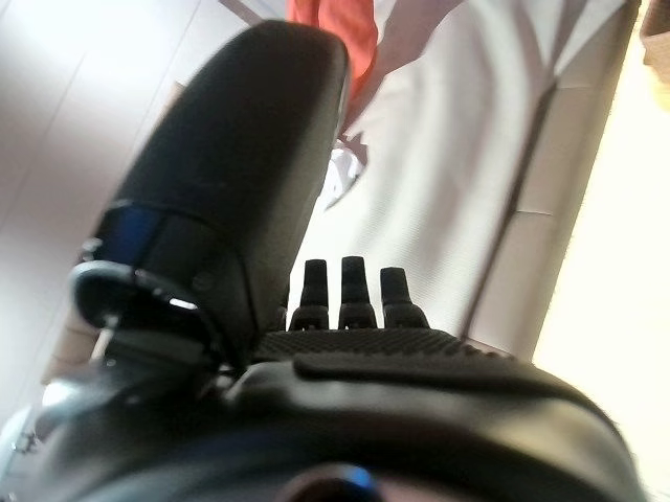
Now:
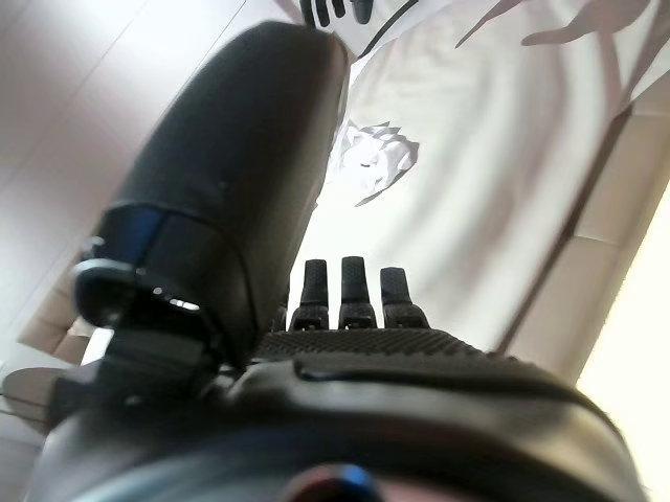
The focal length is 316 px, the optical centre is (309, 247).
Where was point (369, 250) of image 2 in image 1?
[338, 253]
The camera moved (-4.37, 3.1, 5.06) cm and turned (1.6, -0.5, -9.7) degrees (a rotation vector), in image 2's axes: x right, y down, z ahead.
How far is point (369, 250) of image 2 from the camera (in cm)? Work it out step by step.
In image 1: (338, 253)
Lens distortion: small
Corrected for the turn = (338, 253) rotated by (-1.6, 0.5, 9.7) degrees = (339, 267)
Disparity in x = 339 - 369 = -30 px
Pixels from centre = 339 - 309 = 30 px
Depth = (focal length · move right - pixels from centre · move ahead) / disparity = (316 · (-4.37) - 30 · 5.06) / (-30) = (-1380.92 - 151.8) / (-30) = -1532.72 / (-30) = 51.1 cm
